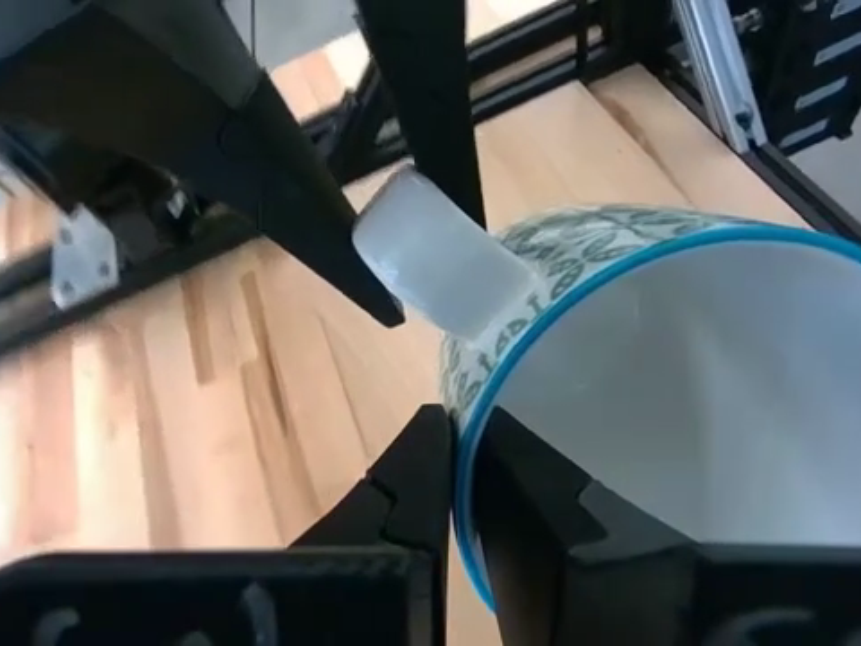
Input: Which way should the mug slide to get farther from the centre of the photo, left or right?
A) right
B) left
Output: A)
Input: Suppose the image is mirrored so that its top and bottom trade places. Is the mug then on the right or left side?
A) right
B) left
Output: A)
